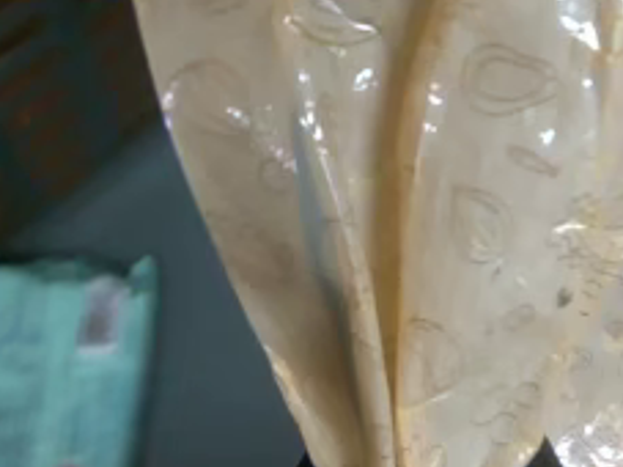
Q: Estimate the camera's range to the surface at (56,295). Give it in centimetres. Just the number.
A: 36.8
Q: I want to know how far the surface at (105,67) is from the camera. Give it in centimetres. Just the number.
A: 31.8
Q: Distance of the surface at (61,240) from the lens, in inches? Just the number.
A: 15.3
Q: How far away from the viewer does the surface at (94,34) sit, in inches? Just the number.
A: 11.6
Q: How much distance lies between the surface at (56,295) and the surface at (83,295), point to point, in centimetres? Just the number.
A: 1.0
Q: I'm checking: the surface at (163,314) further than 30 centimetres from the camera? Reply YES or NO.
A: YES
